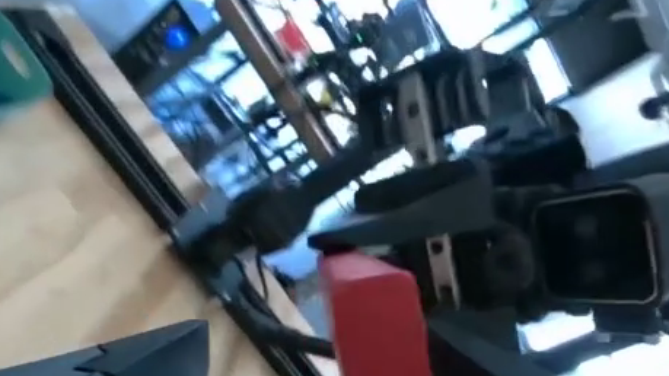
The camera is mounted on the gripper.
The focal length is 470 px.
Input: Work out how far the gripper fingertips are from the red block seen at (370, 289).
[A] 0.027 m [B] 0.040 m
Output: A
